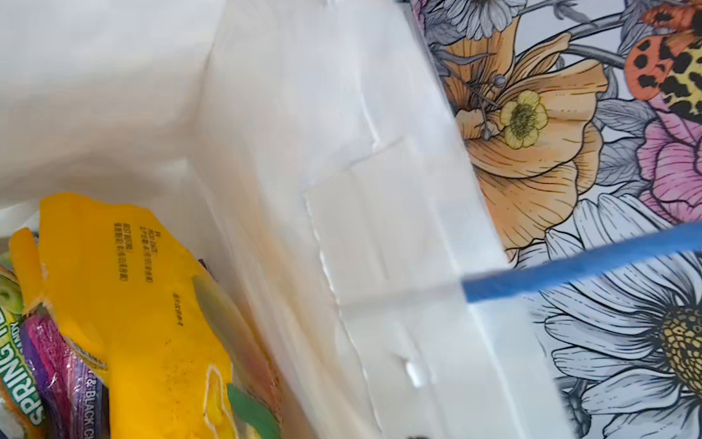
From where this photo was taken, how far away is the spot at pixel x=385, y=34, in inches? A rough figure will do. roughly 4 inches
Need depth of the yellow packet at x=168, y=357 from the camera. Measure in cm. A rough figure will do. roughly 16 centimeters
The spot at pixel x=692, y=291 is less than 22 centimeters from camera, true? no
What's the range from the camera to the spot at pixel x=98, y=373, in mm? roughly 151 millimeters
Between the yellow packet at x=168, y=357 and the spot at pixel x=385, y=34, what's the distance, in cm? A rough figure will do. roughly 13 centimeters
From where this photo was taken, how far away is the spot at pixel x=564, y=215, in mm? roughly 571 millimeters
